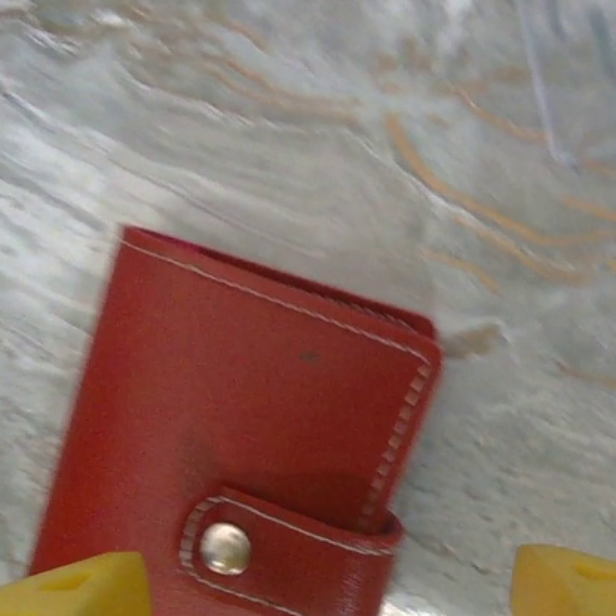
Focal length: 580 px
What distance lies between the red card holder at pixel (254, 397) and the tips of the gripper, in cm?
3.7
